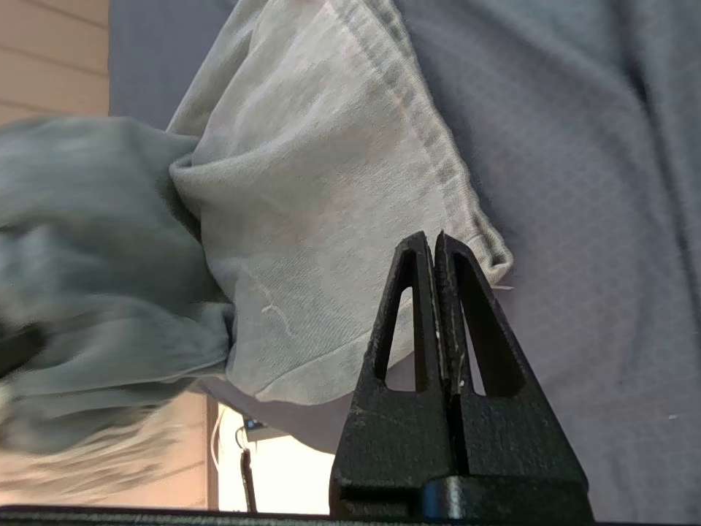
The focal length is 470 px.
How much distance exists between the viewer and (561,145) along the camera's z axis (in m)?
0.22

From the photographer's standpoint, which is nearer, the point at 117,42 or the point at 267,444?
the point at 117,42

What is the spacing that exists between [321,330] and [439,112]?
0.474 feet

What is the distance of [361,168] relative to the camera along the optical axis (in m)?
0.26

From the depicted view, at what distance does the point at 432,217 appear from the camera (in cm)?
24.2

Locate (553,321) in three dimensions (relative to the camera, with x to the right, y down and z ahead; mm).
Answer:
(104, 30, 231)

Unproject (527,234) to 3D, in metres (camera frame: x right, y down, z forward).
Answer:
(0.093, -0.015, 0.238)

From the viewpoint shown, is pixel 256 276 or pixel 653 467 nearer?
pixel 653 467

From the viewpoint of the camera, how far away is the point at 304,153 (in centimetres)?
27.6

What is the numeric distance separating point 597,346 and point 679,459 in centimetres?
5.9

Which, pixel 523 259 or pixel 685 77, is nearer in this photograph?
pixel 685 77

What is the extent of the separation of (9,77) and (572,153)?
125.2cm

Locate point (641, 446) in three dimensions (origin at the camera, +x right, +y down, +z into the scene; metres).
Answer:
(0.138, 0.087, 0.209)

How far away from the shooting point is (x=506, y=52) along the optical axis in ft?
0.79

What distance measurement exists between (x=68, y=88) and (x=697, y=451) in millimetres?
1361

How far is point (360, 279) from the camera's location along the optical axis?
27.0cm

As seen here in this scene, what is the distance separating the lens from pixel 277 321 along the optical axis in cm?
30.6

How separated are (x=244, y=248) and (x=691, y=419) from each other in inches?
10.65

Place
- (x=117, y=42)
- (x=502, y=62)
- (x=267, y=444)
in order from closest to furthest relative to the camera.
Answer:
1. (x=502, y=62)
2. (x=117, y=42)
3. (x=267, y=444)

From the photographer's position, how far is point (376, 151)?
0.26 m

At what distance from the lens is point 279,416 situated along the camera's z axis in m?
0.44

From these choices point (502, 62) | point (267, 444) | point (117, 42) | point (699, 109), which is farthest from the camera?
point (267, 444)

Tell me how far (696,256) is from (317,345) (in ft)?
0.66
